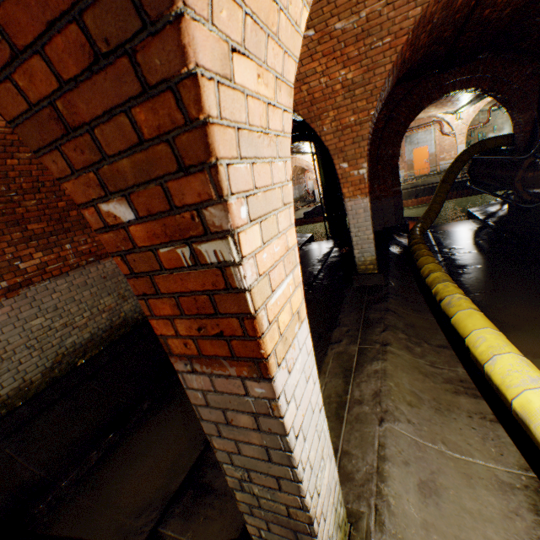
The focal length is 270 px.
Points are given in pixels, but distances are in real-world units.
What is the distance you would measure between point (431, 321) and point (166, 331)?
185 inches

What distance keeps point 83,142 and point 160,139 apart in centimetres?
27

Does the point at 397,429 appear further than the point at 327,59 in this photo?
No

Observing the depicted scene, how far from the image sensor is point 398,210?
9.51m

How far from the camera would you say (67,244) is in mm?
4922

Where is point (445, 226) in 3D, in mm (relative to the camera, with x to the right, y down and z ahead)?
(6551, -1618, 10055)

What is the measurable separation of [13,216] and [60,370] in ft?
8.70

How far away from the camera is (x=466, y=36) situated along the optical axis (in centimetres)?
527

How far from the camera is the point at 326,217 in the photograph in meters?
14.5

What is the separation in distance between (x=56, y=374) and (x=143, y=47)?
5.75m

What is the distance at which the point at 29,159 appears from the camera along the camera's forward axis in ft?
13.3

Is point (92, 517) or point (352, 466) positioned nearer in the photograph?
point (352, 466)

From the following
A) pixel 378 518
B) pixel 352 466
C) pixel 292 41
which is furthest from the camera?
pixel 352 466

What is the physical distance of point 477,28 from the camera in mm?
5000

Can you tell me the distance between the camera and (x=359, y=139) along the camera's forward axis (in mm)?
4824

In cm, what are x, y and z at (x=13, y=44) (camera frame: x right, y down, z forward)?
(-64, -56, 67)

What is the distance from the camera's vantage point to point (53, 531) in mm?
2939

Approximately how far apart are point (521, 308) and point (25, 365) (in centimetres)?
820

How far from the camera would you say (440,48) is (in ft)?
19.4

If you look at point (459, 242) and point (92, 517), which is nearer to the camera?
point (92, 517)

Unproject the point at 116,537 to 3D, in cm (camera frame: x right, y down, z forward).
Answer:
(-155, 271, 273)

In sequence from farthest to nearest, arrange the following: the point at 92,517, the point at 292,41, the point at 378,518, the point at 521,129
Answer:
the point at 521,129 > the point at 92,517 > the point at 378,518 > the point at 292,41

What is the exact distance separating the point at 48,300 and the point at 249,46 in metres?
5.50
